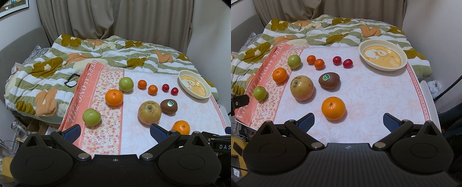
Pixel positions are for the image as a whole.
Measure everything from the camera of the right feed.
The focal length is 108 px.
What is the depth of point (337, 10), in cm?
119.5
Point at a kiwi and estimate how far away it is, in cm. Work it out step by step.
Pixel: (329, 80)
Edges: (319, 77), (339, 83)
Span in the image = √((339 - 319)² + (83 - 77)²) = 21 px
Real span ≈ 6.1 cm
Distance from the camera = focal length × real span / span in the image = 108 × 6.1 / 21 = 31.4 cm
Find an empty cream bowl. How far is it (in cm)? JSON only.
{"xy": [382, 57], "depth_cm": 40.8}
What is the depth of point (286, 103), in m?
0.29
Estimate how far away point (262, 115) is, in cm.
26.0
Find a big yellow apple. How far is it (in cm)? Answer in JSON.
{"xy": [302, 87], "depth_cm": 26.3}
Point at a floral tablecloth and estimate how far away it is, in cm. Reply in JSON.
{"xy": [375, 92], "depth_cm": 31.9}
